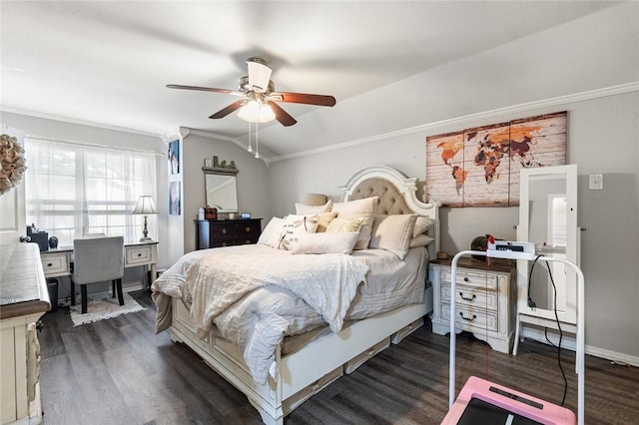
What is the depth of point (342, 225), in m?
2.75
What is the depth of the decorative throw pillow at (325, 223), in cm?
306.3
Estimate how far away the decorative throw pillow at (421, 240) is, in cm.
286.1
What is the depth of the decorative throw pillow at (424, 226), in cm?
297.9
